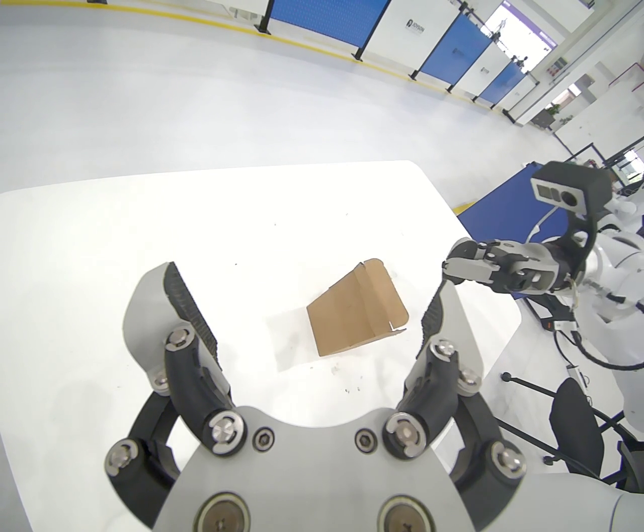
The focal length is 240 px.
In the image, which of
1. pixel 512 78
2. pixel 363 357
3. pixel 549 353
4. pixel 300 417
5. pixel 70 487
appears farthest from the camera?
pixel 512 78

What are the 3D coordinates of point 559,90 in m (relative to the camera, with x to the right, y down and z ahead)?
(5.375, -3.972, 4.639)

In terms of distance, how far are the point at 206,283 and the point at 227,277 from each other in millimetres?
30

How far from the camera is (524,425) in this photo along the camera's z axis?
1.44 m

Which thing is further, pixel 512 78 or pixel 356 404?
pixel 512 78

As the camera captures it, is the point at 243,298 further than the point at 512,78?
No

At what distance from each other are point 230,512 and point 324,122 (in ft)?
7.86

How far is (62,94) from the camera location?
1.10 metres

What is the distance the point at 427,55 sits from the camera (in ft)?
11.60

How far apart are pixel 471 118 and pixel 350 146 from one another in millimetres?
3917

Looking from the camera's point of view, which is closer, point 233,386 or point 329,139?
point 233,386

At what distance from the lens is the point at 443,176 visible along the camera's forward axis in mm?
2621

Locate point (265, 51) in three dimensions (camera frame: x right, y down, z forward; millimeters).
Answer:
(-448, -2063, 2146)

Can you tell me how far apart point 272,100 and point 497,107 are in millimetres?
6968

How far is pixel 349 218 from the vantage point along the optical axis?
0.53 m

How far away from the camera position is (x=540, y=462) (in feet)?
4.47

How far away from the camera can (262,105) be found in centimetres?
176.7

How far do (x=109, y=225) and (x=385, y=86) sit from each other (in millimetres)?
3875

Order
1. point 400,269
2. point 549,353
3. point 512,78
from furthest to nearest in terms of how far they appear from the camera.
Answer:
1. point 512,78
2. point 549,353
3. point 400,269

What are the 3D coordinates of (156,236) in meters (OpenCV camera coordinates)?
(-0.222, -0.051, 0.334)

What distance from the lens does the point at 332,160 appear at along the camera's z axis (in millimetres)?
1857

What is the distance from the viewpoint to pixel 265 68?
201.0 cm

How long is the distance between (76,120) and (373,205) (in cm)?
152.4
